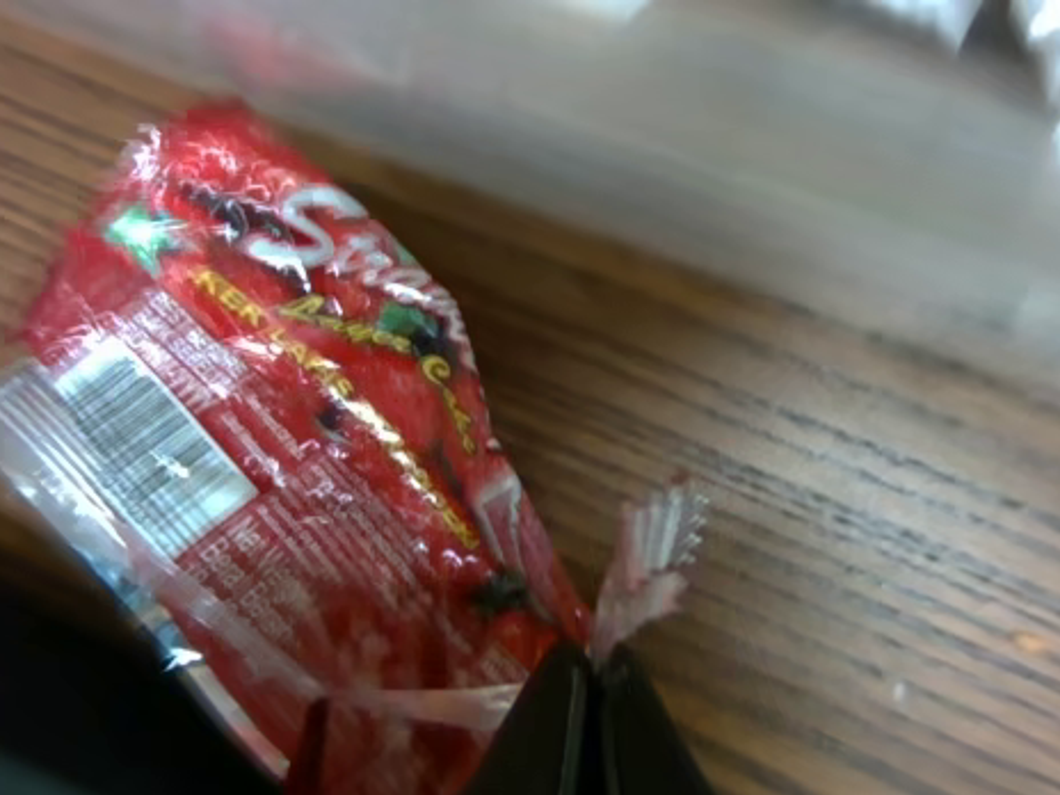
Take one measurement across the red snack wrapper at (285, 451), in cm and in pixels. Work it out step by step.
True span ≈ 9.4 cm
Edges: (77, 227), (503, 686)
Apparent span = √((503 − 77)² + (686 − 227)²) = 626 px
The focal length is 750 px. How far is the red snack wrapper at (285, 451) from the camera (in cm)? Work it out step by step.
Distance = focal length × true span ÷ apparent span = 750 × 9.4 ÷ 626 = 11.3 cm
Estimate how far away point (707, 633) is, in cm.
12.5
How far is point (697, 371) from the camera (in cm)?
12.4
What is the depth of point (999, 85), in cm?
11.5
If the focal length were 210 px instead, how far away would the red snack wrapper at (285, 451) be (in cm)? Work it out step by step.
Distance = focal length × true span ÷ apparent span = 210 × 9.4 ÷ 626 = 3.2 cm
